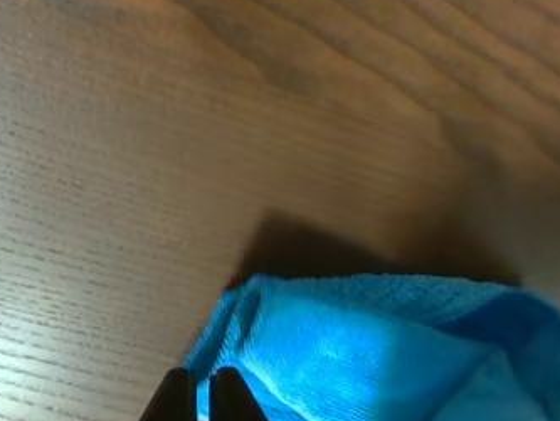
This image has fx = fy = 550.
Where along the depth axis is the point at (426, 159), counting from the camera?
24.1 centimeters

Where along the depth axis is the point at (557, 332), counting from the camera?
24.3 centimeters

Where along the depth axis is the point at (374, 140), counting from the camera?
22.9 centimeters

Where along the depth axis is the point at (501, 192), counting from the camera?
26.1 centimeters

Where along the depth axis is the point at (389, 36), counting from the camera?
21.4 centimeters

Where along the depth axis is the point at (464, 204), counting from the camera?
25.7 centimeters

